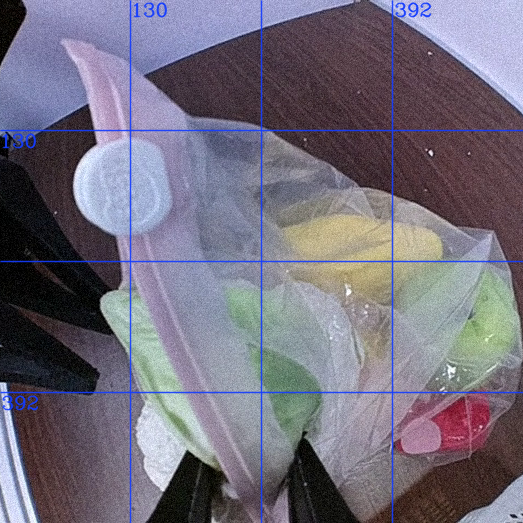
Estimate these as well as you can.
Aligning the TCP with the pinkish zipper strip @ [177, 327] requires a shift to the left.
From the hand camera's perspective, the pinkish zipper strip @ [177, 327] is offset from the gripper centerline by 4.9 cm up.
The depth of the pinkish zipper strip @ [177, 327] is 6.6 cm.
